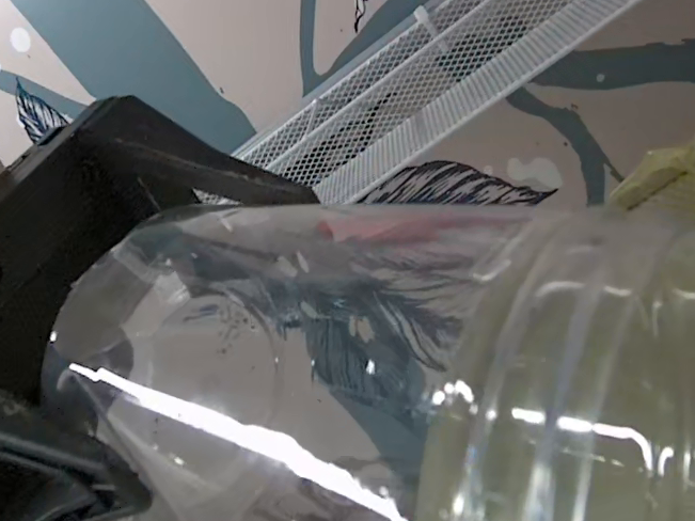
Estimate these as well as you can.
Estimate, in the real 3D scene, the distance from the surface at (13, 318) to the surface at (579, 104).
45.7 cm.
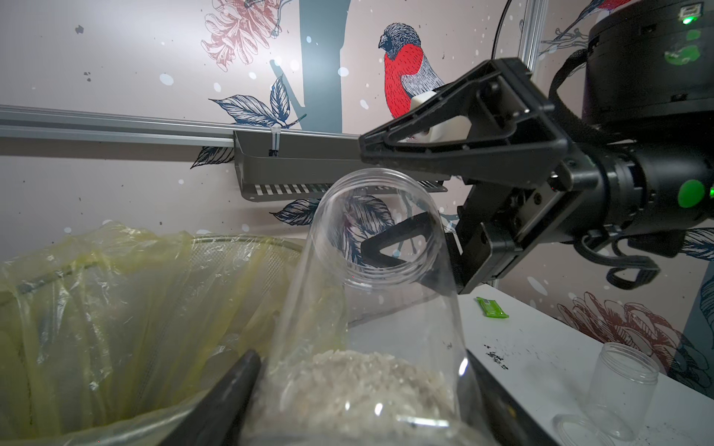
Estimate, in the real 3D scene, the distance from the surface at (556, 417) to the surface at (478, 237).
47.8 cm.
